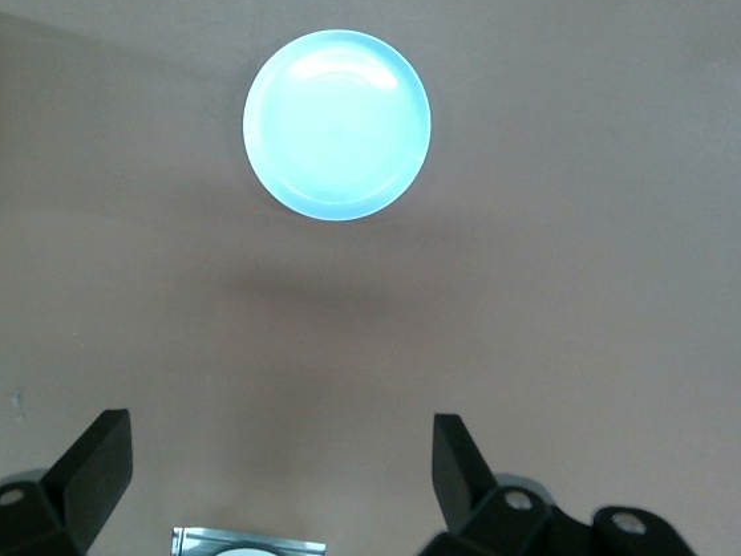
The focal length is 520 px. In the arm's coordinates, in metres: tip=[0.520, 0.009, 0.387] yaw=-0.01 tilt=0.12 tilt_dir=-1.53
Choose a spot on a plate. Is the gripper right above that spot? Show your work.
Plate: at (336, 110)
Going straight down, the gripper lands at: (303, 213)
Gap right in the picture ≈ 0.034 m
Gap up in the picture ≈ 0.103 m
Picture right, in the arm's axes = (cos(yaw), sin(yaw)) = (cos(-0.01), sin(-0.01)) = (1.000, -0.010)
Picture up, in the arm's axes = (-sin(yaw), cos(yaw)) = (0.010, 1.000)
Move = gap right * picture right + gap up * picture up = 0.034 * (1.000, -0.010) + 0.103 * (0.010, 1.000) = (0.035, 0.103) m
Goal = tip + move = (0.520, 0.009) + (0.035, 0.103) = (0.555, 0.112) m
Distance to move = sqrt(0.035^2 + 0.103^2) = 0.109 m
Lined up (within 0.02 m)? 0.109 >= 0.02, so no
